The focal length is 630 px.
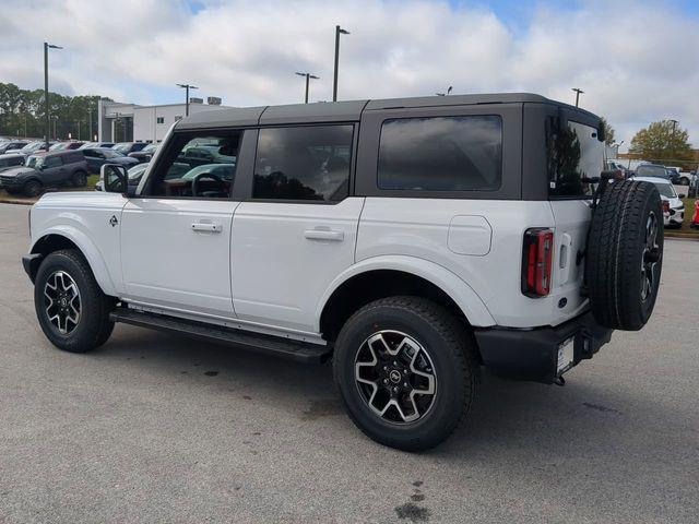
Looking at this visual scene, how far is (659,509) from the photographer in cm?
302

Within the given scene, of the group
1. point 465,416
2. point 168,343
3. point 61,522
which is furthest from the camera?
point 168,343

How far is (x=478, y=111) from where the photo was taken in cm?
338

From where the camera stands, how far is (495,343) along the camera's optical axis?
326 cm

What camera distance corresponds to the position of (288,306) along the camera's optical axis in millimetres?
3977

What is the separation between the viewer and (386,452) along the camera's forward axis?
3.58 metres

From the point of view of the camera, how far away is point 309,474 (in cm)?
329

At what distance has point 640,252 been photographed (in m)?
3.35

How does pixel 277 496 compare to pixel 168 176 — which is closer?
pixel 277 496

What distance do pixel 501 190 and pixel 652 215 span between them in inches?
41.6

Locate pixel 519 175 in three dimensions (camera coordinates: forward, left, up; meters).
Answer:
(3.23, -0.87, 0.45)

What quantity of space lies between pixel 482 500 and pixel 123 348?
355 cm

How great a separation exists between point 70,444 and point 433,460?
2041mm

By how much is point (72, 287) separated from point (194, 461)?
2430mm

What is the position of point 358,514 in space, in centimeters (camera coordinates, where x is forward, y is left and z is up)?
(292, -4, -118)

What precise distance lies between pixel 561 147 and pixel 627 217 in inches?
20.4

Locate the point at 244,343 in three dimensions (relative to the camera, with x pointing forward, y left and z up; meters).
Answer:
(4.13, 0.69, -0.54)

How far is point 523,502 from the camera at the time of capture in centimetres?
307

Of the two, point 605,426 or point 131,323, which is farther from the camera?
point 131,323

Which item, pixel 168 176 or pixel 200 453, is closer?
pixel 200 453

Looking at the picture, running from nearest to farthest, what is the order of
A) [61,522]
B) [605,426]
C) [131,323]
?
[61,522] < [605,426] < [131,323]

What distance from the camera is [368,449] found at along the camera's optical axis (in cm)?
362

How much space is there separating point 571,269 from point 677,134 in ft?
231
